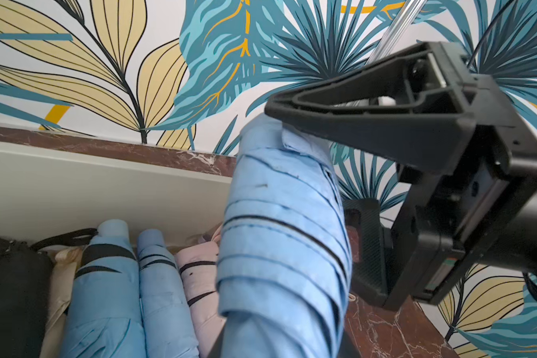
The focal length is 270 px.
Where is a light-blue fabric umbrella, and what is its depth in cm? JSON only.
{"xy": [170, 333], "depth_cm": 22.3}
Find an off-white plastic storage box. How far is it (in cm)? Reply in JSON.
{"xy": [26, 193], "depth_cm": 22.8}
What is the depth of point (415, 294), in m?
0.141
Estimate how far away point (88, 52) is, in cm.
43.2
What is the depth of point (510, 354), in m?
0.551
